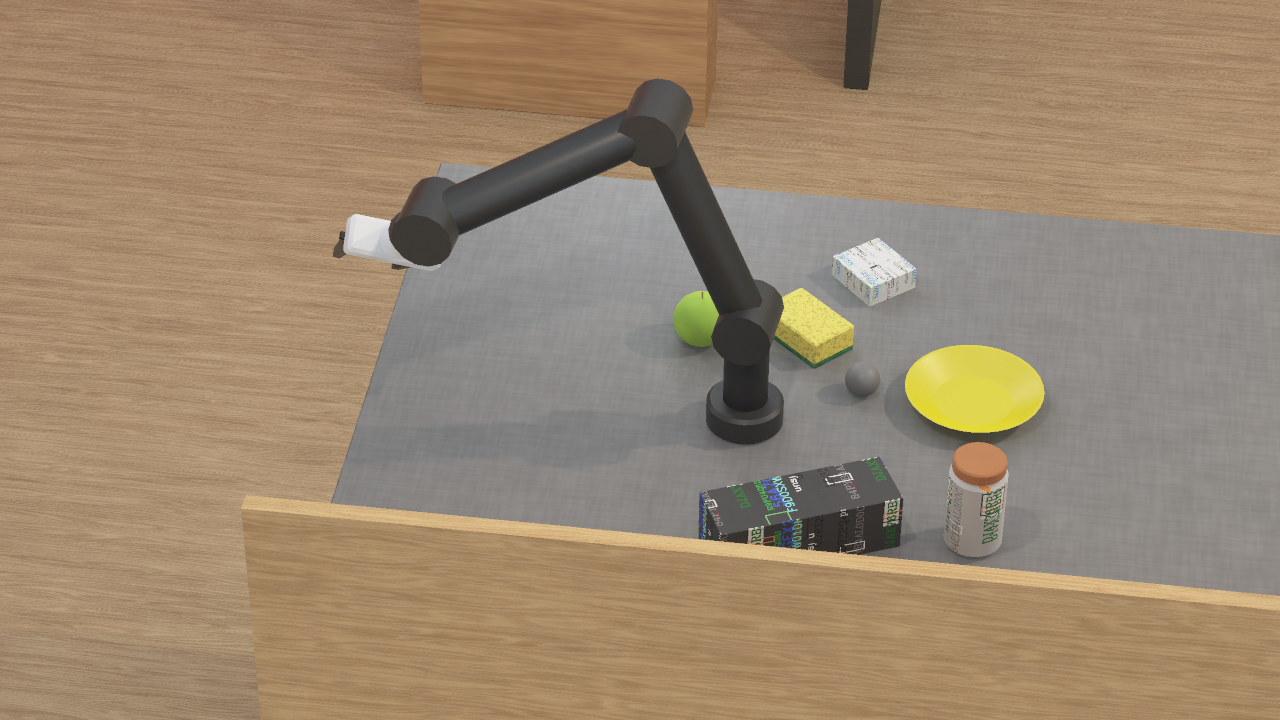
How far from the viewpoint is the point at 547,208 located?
3.938m

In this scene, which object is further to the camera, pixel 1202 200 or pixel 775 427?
pixel 1202 200

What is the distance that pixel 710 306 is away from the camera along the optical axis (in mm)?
3694

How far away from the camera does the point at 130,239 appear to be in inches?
208.86

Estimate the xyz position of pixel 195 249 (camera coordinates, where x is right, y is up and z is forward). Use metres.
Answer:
(-0.725, 0.180, 5.285)

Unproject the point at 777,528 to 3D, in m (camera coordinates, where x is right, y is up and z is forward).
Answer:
(0.144, -0.176, 3.391)

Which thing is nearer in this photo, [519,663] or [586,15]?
[519,663]

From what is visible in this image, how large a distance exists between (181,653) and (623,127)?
4.865ft

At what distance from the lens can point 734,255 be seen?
3.473m

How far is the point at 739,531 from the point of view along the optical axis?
3377mm

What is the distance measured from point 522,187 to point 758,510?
0.419 m

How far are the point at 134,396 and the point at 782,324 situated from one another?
1.590 meters

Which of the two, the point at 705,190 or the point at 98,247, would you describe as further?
the point at 98,247

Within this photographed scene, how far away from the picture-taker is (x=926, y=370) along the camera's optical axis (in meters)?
3.673

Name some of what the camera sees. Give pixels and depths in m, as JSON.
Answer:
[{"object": "ball", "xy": [862, 379], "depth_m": 3.633}, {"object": "jar", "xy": [976, 500], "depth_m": 3.392}]

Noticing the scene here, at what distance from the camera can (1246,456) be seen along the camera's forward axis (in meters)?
3.583

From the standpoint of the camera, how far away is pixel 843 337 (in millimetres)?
3702

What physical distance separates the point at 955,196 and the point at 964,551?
2.041 metres
